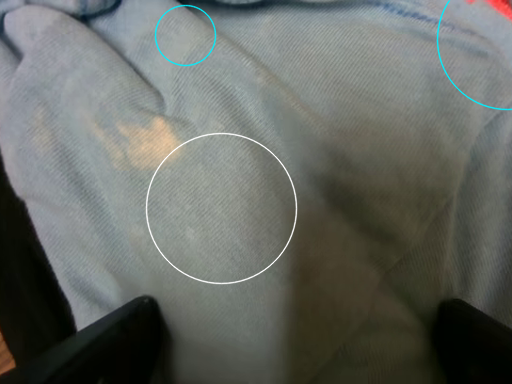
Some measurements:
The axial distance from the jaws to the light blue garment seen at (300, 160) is 20 mm.
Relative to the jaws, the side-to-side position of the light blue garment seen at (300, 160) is 1 mm right.
